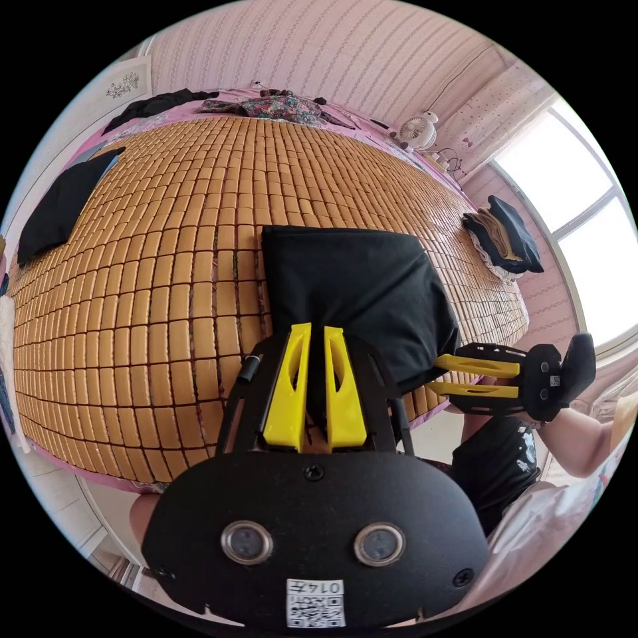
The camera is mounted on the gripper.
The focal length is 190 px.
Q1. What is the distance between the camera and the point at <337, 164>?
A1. 358 mm.

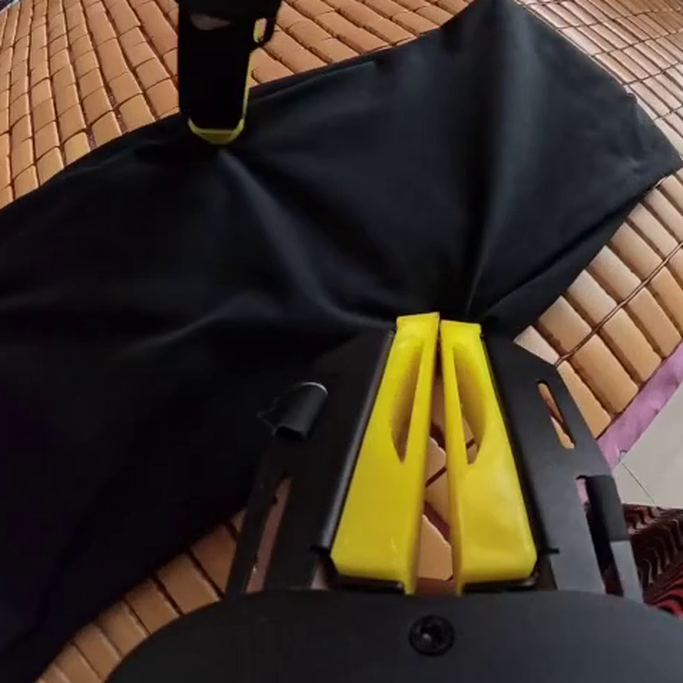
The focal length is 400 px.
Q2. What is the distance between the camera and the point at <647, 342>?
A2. 172 mm.

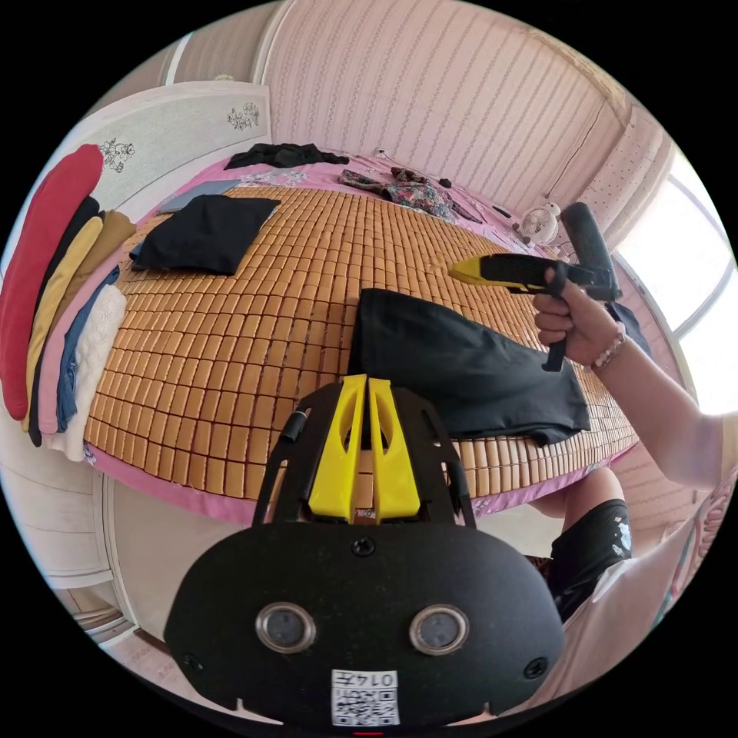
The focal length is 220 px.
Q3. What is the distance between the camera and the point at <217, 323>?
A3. 271 mm.

